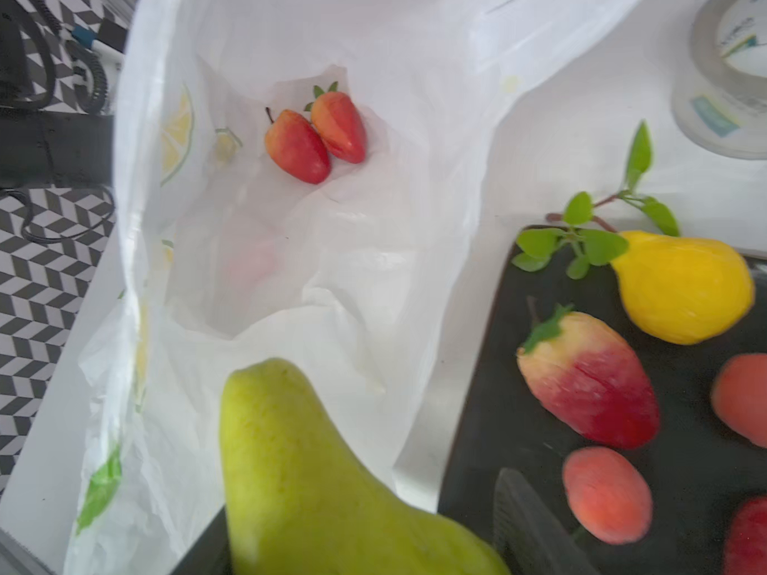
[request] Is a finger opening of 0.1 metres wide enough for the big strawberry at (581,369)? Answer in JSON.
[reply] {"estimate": true}
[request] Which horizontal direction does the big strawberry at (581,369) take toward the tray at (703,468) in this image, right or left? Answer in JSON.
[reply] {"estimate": "right"}
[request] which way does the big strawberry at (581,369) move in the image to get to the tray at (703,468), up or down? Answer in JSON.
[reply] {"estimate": "down"}
